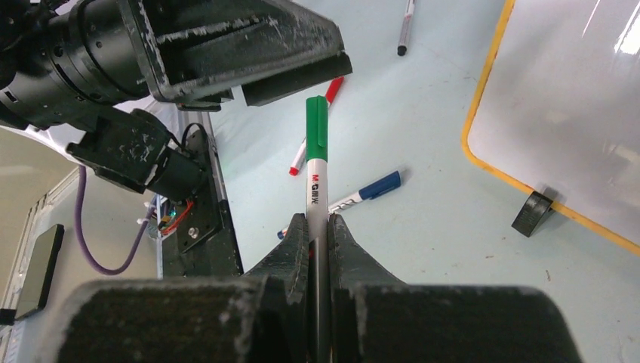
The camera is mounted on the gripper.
**The spot at pixel <184, 26> is less than 0.2 metres from camera, true?
1. No
2. Yes**
2

**distance camera the spot at pixel <615, 336>
1. 0.40 metres
2. 0.83 metres
3. 0.19 metres**
3

**The spot at pixel <484, 248> and the spot at pixel <373, 63>: which is further from the camera?
1. the spot at pixel <484, 248>
2. the spot at pixel <373, 63>**
2

**Give me the depth of the spot at pixel <146, 116>.
1. 0.08 metres
2. 0.38 metres
3. 0.18 metres**
2

